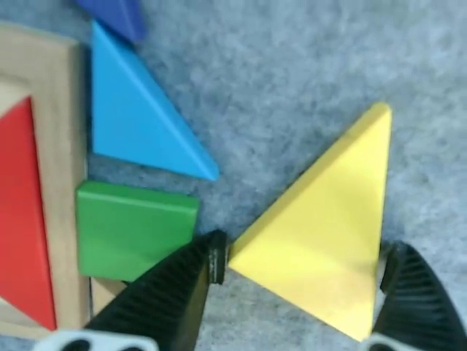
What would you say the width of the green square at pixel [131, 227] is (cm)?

3.4

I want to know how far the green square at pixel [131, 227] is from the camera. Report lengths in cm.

10.2

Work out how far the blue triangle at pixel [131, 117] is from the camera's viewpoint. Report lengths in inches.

3.3

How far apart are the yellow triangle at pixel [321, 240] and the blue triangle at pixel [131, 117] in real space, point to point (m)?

0.064

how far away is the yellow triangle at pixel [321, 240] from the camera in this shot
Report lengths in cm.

10.0

